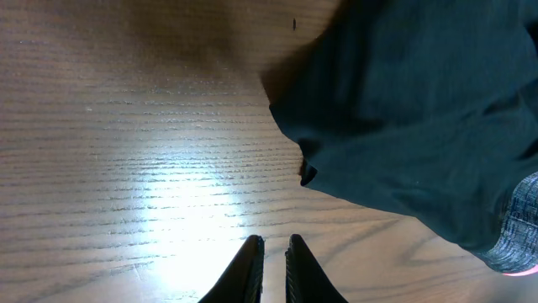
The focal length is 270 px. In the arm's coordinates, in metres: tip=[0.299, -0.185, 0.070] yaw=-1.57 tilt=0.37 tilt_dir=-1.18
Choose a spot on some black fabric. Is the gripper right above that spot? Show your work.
Black fabric: pixel (404, 112)
Spot straight below the gripper: (225, 167)
Offset right in the image ≈ 0.124 m
Offset up in the image ≈ 0.031 m
Image right, in the arm's axes = (cos(yaw), sin(yaw)) = (cos(-1.57), sin(-1.57)) = (0.001, -1.000)
Image up, in the arm's axes = (-sin(yaw), cos(yaw)) = (1.000, 0.001)
Move = offset right × image right + offset up × image up = 0.124 × (0.001, -1.000) + 0.031 × (1.000, 0.001) = (0.031, -0.124) m
Goal = tip + move = (0.299, -0.185) + (0.031, -0.124) = (0.330, -0.309) m
Distance to move = √(0.031² + (-0.124)²) = 0.128 m
Lined up (within 0.02 m)? 0.128 ≥ 0.02, so no
